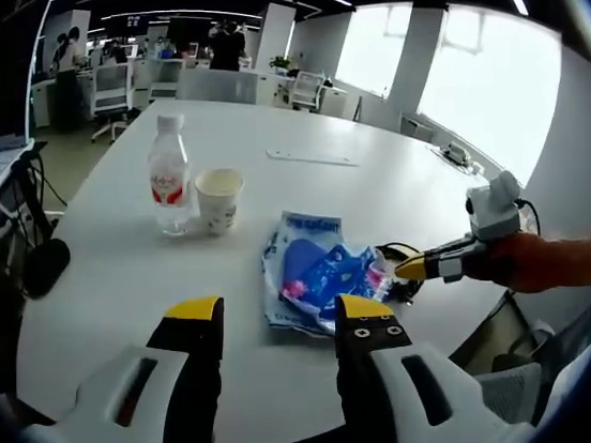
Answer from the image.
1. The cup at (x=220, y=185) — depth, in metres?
0.318
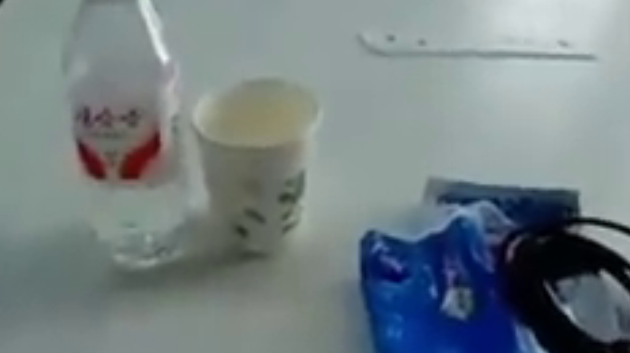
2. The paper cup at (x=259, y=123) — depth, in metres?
0.309
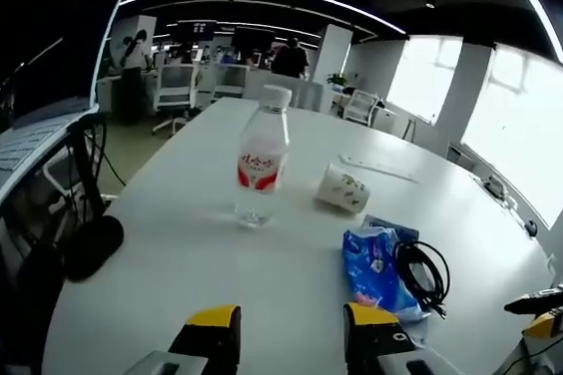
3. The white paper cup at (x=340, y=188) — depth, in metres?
0.316
